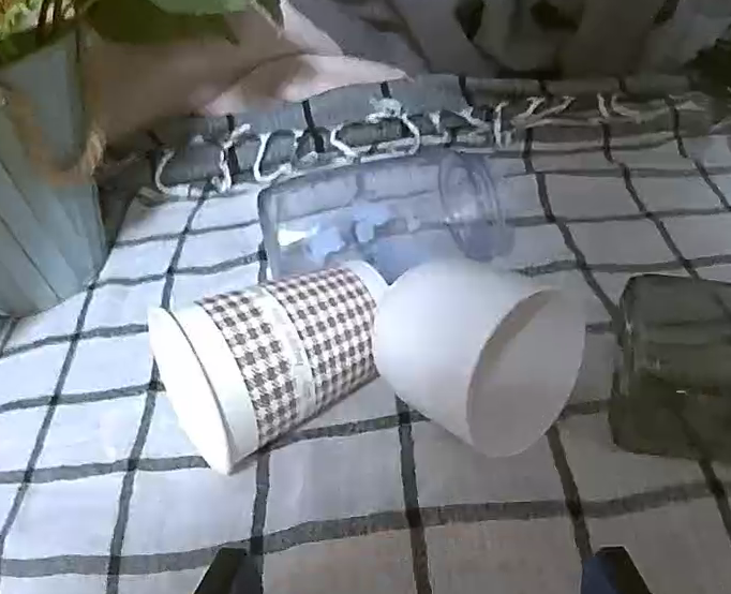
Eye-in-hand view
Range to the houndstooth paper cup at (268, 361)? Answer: 246mm.
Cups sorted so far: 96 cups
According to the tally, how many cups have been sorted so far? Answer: 96 cups
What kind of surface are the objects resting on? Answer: A pale cloth with dark grid lines
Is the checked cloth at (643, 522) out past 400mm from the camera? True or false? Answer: False.
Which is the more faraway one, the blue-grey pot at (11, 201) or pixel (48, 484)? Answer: The blue-grey pot at (11, 201).
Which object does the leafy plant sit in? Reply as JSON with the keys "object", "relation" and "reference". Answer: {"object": "leafy plant", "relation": "in", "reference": "blue-grey pot"}
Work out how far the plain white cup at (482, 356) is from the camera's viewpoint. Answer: 219mm.
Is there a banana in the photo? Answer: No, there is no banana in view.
